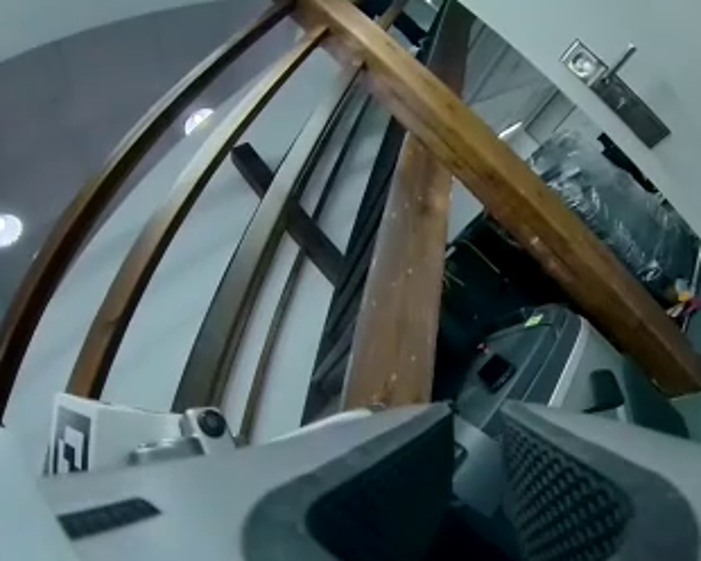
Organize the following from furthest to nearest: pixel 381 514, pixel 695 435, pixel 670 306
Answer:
pixel 670 306 > pixel 695 435 > pixel 381 514

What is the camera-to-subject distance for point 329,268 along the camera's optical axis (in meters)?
2.339

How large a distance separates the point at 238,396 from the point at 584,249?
1890 mm

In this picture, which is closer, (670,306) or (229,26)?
(670,306)

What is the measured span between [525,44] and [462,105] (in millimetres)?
358

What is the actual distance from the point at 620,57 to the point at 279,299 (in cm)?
212.4

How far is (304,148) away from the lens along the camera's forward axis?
89.0 centimetres

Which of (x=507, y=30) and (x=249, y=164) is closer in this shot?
(x=507, y=30)

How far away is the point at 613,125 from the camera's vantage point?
2.078 feet

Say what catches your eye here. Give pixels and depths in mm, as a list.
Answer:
- door handle (618,100): 588 mm

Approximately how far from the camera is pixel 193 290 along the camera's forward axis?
6.977ft

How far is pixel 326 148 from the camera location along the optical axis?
2746 millimetres

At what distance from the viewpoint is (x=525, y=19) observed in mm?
652

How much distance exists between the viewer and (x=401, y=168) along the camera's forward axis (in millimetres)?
1068

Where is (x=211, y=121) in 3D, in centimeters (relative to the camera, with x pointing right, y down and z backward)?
(-118.2, -123.0, -268.7)

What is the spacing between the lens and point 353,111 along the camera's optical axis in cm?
299.1

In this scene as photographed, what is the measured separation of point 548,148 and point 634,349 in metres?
1.027

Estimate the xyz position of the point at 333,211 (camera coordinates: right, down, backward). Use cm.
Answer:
(-13.4, -49.9, -254.4)
